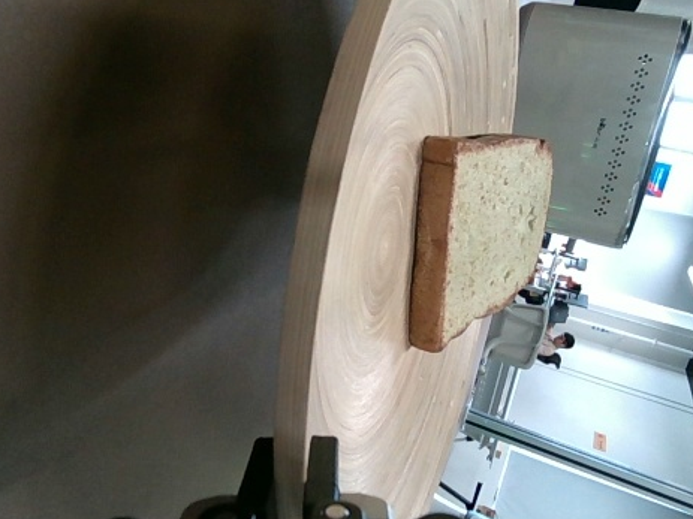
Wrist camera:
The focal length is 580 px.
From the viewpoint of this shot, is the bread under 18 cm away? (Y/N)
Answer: N.
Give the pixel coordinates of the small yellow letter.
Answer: No small yellow letter in this image.
